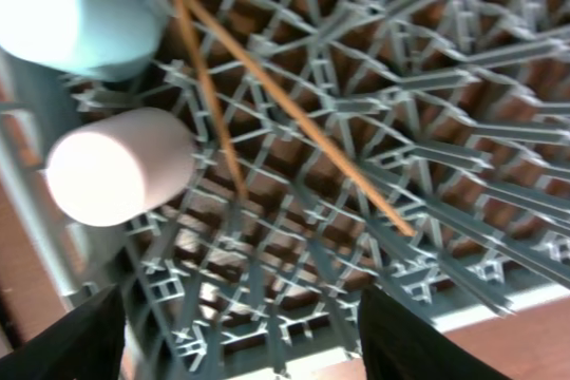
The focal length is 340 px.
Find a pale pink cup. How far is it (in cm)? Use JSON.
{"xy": [119, 165], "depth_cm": 18.5}
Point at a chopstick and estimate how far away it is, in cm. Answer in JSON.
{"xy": [190, 38], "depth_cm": 25.2}
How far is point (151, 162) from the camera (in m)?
0.198
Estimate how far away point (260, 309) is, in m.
0.227
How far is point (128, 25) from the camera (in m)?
0.201
